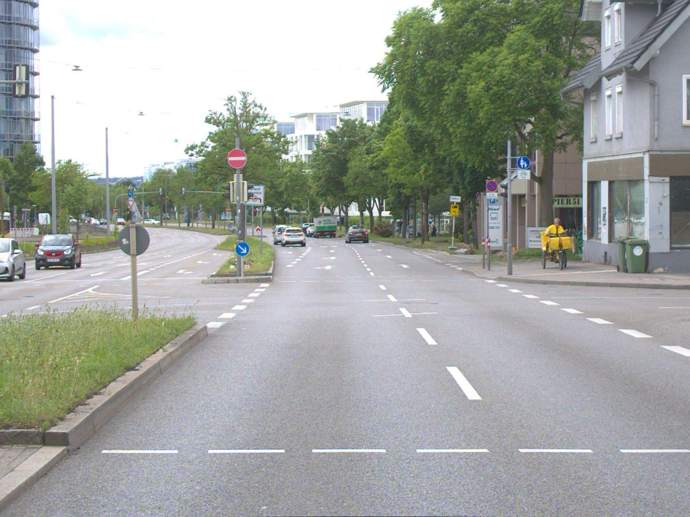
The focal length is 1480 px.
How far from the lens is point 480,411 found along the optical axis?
12.4 metres

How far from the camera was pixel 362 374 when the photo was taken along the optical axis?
1526 cm

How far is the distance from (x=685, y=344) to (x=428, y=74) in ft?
143

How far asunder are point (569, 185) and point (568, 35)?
53.3ft

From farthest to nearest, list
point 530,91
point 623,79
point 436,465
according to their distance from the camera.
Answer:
point 530,91, point 623,79, point 436,465

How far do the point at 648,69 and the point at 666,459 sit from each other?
3479 cm

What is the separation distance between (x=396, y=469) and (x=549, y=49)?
50.2 meters

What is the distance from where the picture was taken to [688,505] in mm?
8312

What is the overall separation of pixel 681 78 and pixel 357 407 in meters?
33.0

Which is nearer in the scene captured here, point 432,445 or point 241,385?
point 432,445

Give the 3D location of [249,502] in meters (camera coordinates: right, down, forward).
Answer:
(-0.54, 1.37, 8.34)

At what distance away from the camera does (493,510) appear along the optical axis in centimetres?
814

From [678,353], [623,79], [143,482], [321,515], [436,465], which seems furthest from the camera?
[623,79]

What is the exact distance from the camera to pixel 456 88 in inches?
2410

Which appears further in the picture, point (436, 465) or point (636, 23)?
point (636, 23)

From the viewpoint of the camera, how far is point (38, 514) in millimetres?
7961

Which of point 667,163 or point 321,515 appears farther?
point 667,163

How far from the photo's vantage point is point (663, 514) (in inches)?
316

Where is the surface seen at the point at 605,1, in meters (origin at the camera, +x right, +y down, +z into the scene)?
(8.94, -8.79, 50.55)

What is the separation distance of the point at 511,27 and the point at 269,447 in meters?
51.4

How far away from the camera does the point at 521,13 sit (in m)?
60.5

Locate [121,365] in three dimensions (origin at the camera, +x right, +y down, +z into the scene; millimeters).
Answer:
(-2066, 978, 13674)

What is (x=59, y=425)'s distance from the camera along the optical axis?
10070 mm
